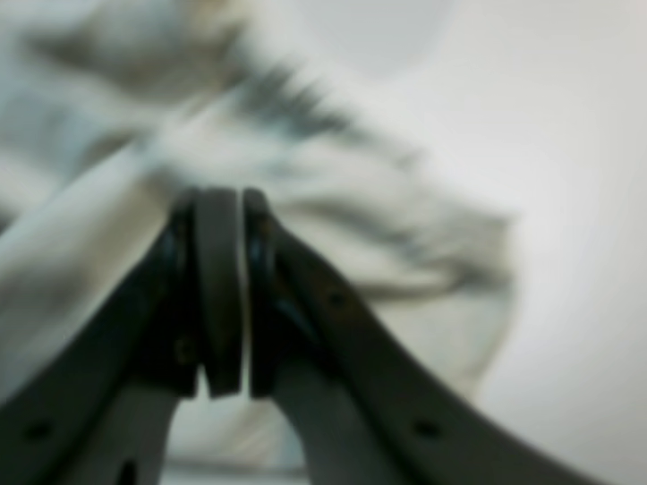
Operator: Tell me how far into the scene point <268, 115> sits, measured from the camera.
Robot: roughly 22.4 centimetres
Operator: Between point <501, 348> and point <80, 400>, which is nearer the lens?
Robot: point <80, 400>
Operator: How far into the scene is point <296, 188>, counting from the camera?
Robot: roughly 21.5 centimetres
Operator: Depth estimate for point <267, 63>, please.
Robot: roughly 22.8 centimetres
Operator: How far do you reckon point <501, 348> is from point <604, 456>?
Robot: roughly 6.1 centimetres
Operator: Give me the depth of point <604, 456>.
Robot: roughly 22.7 centimetres
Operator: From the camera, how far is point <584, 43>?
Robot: roughly 28.1 centimetres
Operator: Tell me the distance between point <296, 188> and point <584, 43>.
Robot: roughly 17.6 centimetres
